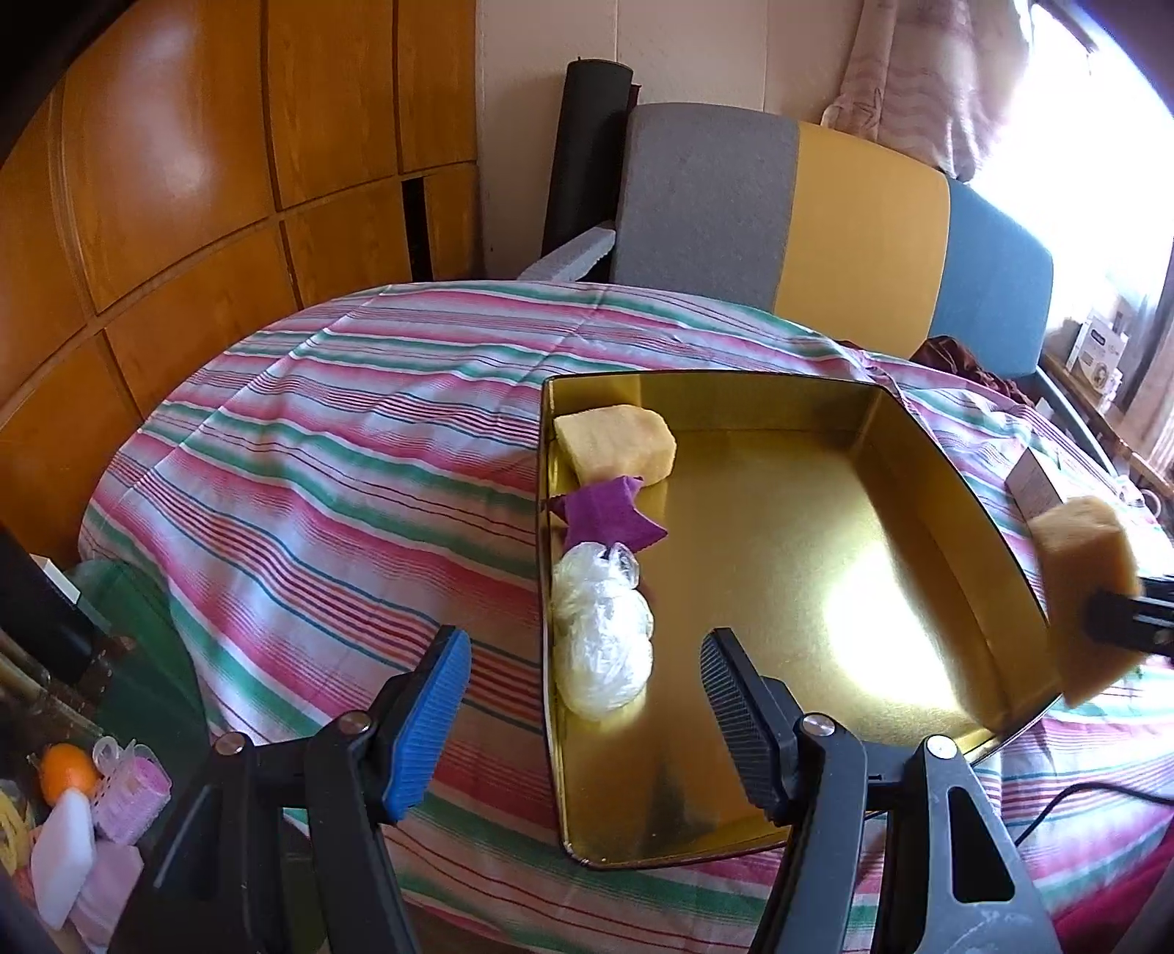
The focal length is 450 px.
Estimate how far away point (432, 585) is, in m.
0.234
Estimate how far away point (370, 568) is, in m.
0.242
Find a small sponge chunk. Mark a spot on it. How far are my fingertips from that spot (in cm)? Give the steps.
Where the fingertips would meet: pixel (582, 630), depth ≈ 13.1 cm
Small sponge chunk: pixel (605, 442), depth ≈ 26.4 cm
Ahead = object depth − fingertip depth = 26.4 − 13.1 = 13.3 cm
Right of the fingertips ≈ 1.3 cm
Down from the fingertips ≈ -7.7 cm
Total distance = √(ahead² + right² + down²) = √(13.3² + 1.3² + (-7.7)²) = 15.4 cm
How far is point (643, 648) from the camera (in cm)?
18.1
